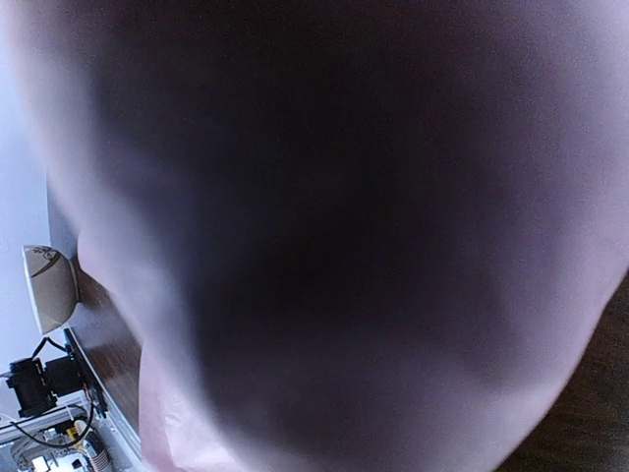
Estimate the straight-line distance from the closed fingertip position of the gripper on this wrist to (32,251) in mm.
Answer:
396

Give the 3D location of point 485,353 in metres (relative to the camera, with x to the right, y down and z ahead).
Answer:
(0.039, 0.028, 0.068)

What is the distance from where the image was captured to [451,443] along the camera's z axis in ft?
0.227

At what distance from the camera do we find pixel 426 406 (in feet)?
0.235

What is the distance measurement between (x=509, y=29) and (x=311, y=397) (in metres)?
0.106

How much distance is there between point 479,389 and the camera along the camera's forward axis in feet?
0.223

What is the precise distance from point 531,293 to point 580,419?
0.038 m

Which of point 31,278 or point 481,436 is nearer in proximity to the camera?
point 481,436

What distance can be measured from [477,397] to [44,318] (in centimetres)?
42.1

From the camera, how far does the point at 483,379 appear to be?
0.222 ft

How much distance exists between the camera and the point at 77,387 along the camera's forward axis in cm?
40.5

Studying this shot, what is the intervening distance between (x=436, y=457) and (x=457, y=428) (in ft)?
0.034

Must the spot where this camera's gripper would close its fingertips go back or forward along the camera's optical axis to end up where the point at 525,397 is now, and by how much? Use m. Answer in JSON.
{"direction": "back", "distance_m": 0.028}

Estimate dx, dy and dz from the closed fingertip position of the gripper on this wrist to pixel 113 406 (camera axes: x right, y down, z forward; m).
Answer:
(-0.279, 0.177, 0.256)

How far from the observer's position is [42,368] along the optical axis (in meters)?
0.377

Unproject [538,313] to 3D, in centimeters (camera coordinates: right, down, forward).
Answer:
(4.9, 1.8, 6.3)

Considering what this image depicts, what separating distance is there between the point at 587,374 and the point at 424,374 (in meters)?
0.041

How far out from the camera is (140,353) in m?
0.217

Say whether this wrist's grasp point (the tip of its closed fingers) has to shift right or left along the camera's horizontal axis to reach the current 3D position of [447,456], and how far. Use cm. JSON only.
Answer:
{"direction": "right", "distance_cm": 3.2}

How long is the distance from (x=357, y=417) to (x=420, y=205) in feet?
0.185

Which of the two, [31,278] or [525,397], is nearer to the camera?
[525,397]

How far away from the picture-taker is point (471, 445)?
2.70 inches

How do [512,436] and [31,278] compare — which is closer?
[512,436]

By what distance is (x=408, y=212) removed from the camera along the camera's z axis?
0.244 feet

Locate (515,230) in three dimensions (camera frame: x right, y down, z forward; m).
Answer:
(0.043, -0.001, 0.064)
